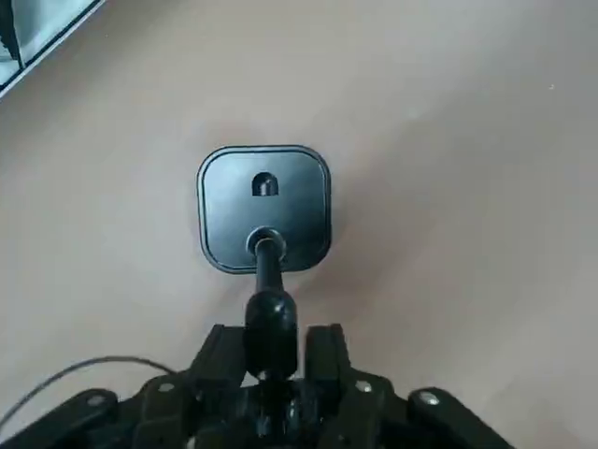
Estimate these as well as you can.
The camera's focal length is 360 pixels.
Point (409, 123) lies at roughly 14.2 in from the camera.
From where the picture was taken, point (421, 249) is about 14.8 in away.
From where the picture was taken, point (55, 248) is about 13.7 in away.
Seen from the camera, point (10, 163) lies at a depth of 13.3 in.
